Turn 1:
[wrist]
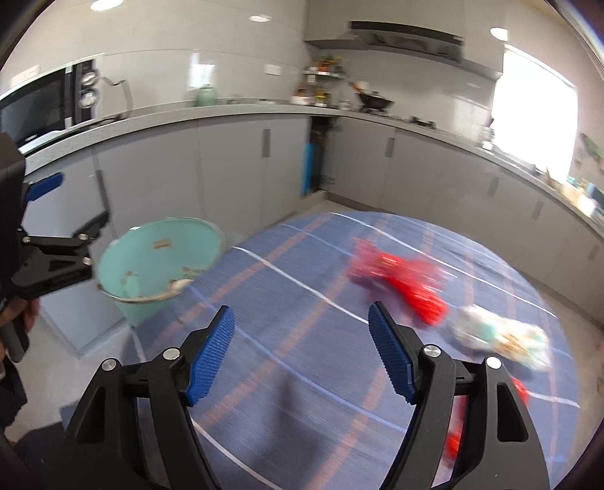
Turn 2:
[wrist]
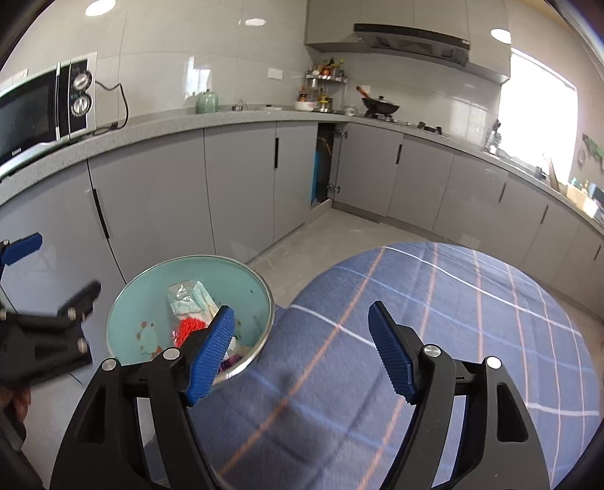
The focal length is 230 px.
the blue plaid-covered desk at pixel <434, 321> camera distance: 9.5 inches
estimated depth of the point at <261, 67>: 51.9 inches
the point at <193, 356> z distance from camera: 2.8 inches
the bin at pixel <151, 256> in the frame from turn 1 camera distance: 15.8 inches
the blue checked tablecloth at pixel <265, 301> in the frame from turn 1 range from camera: 9.4 inches
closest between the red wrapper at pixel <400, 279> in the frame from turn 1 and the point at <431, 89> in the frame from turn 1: the red wrapper at pixel <400, 279> in the frame from turn 1
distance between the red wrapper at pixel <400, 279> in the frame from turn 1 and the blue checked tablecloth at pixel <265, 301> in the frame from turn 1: 6.2 inches
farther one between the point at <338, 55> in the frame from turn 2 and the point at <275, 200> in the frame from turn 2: the point at <338, 55> in the frame from turn 2
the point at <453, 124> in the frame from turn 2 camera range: 59.0 inches
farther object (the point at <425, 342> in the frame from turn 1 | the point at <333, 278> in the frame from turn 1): the point at <333, 278> in the frame from turn 1
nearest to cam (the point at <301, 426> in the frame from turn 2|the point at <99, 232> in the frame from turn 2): the point at <301, 426> in the frame from turn 2
